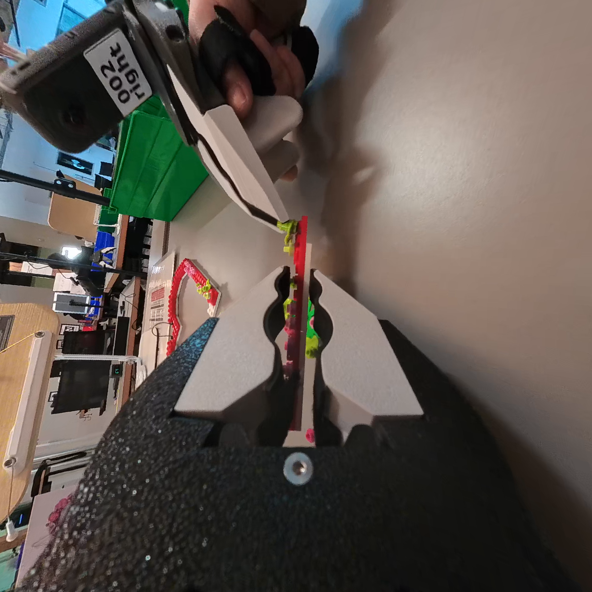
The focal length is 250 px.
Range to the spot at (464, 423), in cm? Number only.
6.2

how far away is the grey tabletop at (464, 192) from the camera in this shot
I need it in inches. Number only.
4.2

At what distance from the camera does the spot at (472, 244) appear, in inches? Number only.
4.1

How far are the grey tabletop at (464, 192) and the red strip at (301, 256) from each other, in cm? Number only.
8.0

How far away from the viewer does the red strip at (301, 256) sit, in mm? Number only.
137

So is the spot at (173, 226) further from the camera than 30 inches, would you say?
No

